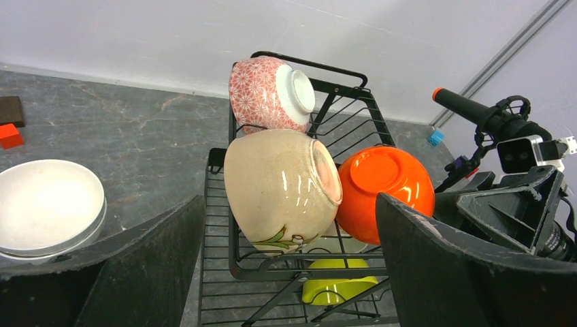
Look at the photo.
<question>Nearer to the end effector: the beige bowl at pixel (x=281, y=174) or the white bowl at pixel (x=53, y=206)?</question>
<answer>The beige bowl.</answer>
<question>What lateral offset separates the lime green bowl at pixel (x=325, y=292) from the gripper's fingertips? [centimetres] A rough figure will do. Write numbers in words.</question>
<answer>Right: five centimetres.</answer>
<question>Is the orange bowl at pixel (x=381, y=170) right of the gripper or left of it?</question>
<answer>Right.</answer>
